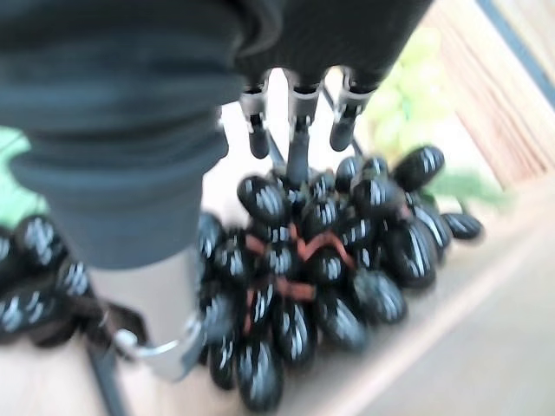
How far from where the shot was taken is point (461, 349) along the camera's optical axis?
0.139 m

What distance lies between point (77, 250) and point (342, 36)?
0.084 meters

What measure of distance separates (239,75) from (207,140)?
0.70 inches

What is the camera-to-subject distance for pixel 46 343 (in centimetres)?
15.9

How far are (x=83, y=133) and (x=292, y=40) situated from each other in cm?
5.3

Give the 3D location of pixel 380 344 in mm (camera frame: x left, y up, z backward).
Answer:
(-62, -66, -148)

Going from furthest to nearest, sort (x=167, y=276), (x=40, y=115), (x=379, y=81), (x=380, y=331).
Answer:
(x=380, y=331) → (x=379, y=81) → (x=167, y=276) → (x=40, y=115)

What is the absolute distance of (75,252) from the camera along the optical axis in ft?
0.217

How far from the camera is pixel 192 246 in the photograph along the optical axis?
7.5 centimetres

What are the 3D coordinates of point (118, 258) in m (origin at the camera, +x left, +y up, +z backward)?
(0.036, -0.009, -0.067)

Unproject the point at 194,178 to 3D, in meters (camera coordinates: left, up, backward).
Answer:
(0.016, 0.010, -0.062)

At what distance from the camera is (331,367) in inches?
5.77

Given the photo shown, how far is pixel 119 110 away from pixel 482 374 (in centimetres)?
18.3

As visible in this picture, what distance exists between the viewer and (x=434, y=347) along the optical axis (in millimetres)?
142

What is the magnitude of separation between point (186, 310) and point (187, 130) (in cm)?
5.6

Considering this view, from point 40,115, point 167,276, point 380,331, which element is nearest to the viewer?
point 40,115

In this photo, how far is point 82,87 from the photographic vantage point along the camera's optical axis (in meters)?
0.048

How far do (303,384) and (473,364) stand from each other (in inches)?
3.35

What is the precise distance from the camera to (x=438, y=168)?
5.97 inches

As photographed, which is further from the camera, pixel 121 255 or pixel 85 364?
pixel 85 364

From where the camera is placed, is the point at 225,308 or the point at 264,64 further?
the point at 225,308

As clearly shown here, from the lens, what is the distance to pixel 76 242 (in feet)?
0.209
